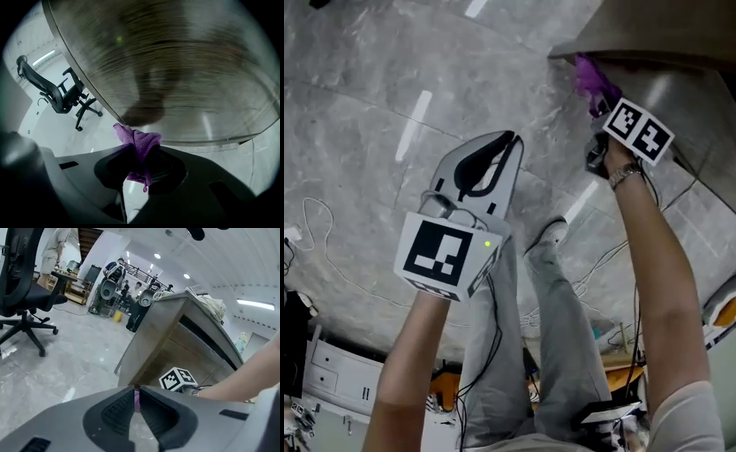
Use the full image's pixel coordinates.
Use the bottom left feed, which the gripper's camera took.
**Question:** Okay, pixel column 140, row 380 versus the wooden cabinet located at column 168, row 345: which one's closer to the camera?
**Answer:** The wooden cabinet located at column 168, row 345

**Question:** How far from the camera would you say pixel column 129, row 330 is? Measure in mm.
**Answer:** About 2432 millimeters

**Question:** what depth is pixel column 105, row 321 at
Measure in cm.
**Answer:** About 205.5 centimeters

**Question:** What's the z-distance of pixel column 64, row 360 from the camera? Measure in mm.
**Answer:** About 605 millimeters

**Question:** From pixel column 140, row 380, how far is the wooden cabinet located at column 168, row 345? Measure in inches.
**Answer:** About 7.3 inches

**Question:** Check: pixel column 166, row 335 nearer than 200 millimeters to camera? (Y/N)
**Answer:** N

